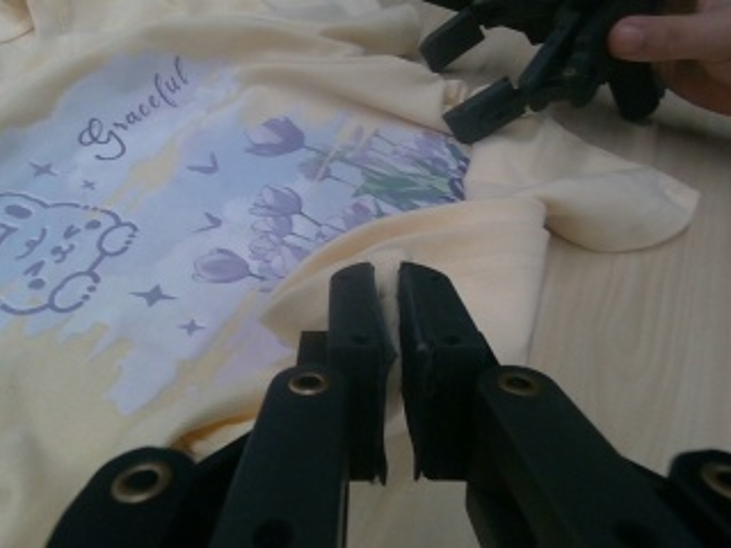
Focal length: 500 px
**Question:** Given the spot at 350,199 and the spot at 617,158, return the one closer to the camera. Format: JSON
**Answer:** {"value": "spot at 350,199"}

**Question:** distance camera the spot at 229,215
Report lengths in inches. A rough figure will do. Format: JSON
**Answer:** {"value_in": 9}

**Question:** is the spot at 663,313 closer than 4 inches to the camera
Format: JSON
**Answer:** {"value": false}

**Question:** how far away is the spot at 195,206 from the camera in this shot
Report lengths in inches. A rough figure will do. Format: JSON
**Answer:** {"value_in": 9}

